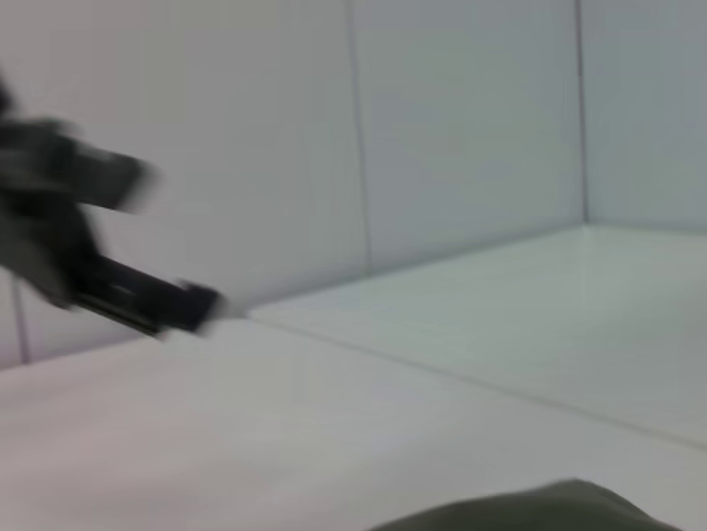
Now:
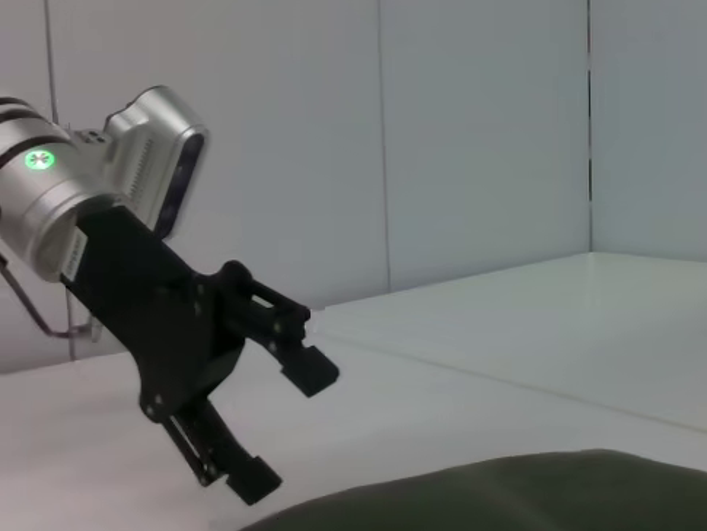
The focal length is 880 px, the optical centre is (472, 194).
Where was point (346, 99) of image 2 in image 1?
[313, 73]
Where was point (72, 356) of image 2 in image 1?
[24, 359]
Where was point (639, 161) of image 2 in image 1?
[633, 127]
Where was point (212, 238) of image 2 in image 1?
[171, 227]
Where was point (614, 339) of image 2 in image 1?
[601, 326]
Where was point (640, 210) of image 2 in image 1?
[635, 179]
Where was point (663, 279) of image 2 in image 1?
[659, 253]
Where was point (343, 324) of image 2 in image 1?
[314, 315]
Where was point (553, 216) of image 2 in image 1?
[543, 188]
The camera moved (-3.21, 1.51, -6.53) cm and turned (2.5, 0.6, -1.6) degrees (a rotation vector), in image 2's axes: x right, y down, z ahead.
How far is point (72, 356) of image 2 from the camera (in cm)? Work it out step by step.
Same point in image 1: (24, 359)
Lens distortion: small
With the camera's turn undone = (24, 359) rotated by (-2.5, -0.6, 1.6) degrees = (3, 387)
Parallax in x = 3 − 72 = -69 px
Pixels from centre = 3 − 472 = -469 px
Depth = (focal length × move right − pixels from centre × move ahead) / parallax = (880 × (-3.21) − (-469) × (-6.53)) / (-69) = (-2824.8 − 3062.57) / (-69) = -5887.37 / (-69) = 85.3 cm
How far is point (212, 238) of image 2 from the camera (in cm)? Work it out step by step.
Same point in image 1: (171, 227)
Lens distortion: small
With the camera's turn undone = (171, 227) rotated by (-2.5, -0.6, 1.6) degrees = (159, 257)
Parallax in x = 159 − 212 = -53 px
Pixels from centre = 159 − 472 = -313 px
Depth = (focal length × move right − pixels from centre × move ahead) / parallax = (880 × (-3.21) − (-313) × (-6.53)) / (-53) = (-2824.8 − 2043.89) / (-53) = -4868.69 / (-53) = 91.9 cm
